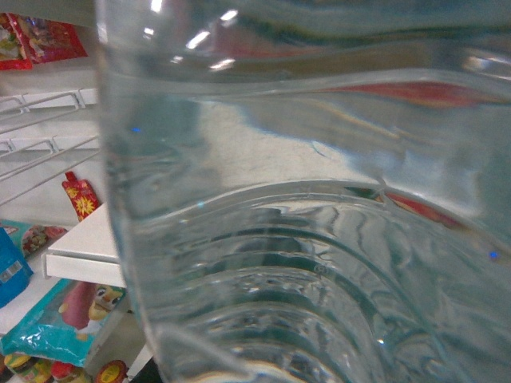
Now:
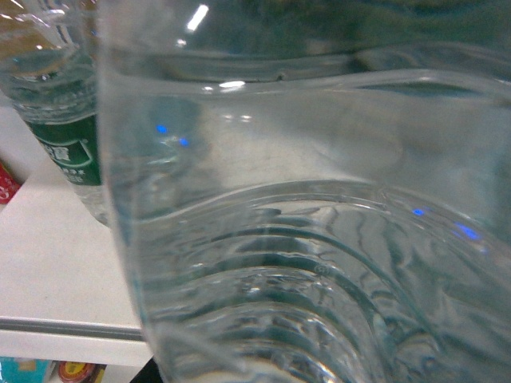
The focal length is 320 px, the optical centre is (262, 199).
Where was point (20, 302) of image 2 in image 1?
[95, 246]
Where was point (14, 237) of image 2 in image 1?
[99, 217]
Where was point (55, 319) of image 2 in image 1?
[112, 254]
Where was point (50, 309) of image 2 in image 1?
[110, 249]
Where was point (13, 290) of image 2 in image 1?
[93, 240]
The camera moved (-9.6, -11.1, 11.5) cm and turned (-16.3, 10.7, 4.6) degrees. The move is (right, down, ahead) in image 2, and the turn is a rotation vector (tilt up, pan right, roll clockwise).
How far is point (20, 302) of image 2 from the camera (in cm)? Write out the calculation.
In image 1: (95, 246)
Lens distortion: small
With the camera's turn undone = (95, 246) rotated by (16.3, -10.7, -4.6) degrees = (13, 172)
Shift in y = 172 − 302 = -130 px
Pixels from centre = 172 − 199 = -27 px
Depth = (focal length × move down − pixels from centre × move ahead) / shift = (320 × (-11.1) − (-27) × 11.5) / (-130) = (-3552 − (-310.5)) / (-130) = -3241.5 / (-130) = 24.9 cm
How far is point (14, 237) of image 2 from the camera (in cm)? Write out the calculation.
In image 1: (99, 217)
Lens distortion: small
With the camera's turn undone = (99, 217) rotated by (16.3, -10.7, -4.6) degrees = (8, 139)
Shift in y = 139 − 237 = -98 px
Pixels from centre = 139 − 199 = -60 px
Depth = (focal length × move down − pixels from centre × move ahead) / shift = (320 × (-11.1) − (-60) × 11.5) / (-98) = (-3552 − (-690)) / (-98) = -2862 / (-98) = 29.2 cm
